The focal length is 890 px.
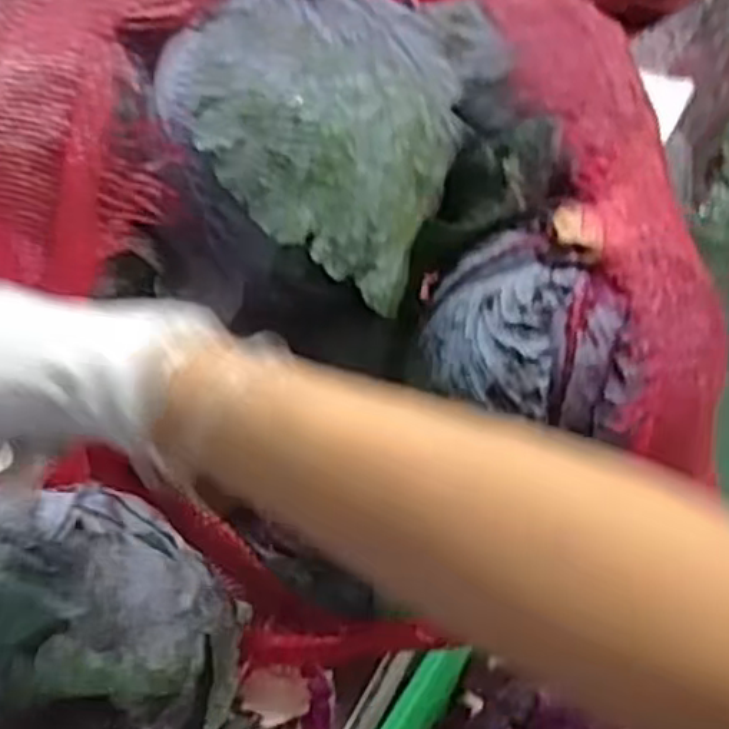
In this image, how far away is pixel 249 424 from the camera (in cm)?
26.1

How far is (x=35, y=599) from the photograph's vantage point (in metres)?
0.34

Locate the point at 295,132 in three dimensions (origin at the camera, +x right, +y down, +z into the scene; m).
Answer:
(-0.037, -0.109, 0.452)

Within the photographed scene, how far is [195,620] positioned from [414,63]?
312mm

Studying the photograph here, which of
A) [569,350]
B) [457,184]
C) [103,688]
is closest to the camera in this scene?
[103,688]

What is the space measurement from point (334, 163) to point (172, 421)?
227mm

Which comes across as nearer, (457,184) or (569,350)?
(569,350)

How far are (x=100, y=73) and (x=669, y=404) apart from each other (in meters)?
0.36

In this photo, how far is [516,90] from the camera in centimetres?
53.8

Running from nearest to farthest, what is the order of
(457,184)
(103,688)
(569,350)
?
(103,688) → (569,350) → (457,184)

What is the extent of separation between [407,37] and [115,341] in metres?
0.31

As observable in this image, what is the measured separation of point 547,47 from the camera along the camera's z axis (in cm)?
54.8

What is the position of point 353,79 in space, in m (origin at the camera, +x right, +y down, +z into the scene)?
(-0.010, -0.138, 0.474)

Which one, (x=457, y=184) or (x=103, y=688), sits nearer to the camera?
(x=103, y=688)

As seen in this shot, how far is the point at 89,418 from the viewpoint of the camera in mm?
268

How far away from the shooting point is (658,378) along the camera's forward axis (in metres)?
0.46

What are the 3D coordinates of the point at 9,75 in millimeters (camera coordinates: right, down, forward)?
(-213, -168, 534)

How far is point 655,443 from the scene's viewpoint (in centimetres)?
45.0

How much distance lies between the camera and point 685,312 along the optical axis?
0.47m

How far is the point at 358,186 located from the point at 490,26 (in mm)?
164

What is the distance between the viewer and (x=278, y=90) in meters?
0.46

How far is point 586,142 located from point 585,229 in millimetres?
61
